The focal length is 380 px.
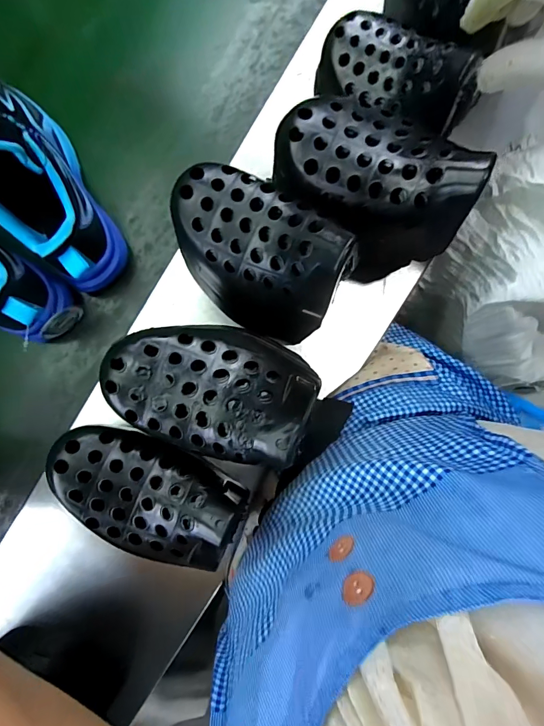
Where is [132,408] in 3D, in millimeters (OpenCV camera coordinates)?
(-93, 31, 247)

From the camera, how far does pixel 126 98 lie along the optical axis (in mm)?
465

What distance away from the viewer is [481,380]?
425mm

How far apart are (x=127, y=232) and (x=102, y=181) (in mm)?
59

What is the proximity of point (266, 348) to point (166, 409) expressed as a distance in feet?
0.273

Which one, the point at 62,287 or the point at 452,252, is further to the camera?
the point at 452,252

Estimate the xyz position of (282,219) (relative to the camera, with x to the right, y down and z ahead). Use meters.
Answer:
(0.006, -0.104, 0.294)

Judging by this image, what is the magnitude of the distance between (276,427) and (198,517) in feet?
0.278

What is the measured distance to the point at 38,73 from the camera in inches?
17.02

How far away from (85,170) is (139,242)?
0.311ft

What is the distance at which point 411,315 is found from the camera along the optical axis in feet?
2.251

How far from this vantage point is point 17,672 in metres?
0.275

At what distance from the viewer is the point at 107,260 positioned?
39.7 cm

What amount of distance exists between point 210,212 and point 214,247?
0.025 meters

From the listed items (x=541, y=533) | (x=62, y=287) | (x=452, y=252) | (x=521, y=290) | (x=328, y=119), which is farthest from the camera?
(x=452, y=252)

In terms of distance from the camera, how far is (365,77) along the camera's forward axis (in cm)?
36.6

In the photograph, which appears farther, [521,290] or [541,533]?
[521,290]

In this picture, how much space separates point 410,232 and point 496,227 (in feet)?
1.046

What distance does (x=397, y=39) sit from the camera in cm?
35.9

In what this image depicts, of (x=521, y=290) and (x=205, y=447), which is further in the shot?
(x=521, y=290)

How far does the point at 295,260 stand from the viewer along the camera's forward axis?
0.293 m

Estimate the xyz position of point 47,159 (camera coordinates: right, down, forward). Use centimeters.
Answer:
(-19.5, -17.3, 33.6)

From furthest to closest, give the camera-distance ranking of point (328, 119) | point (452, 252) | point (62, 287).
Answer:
point (452, 252), point (62, 287), point (328, 119)
